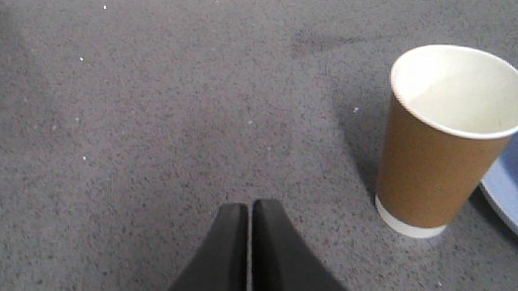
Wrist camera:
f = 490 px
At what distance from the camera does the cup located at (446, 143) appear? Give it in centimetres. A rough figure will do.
30
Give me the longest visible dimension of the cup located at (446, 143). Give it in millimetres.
133
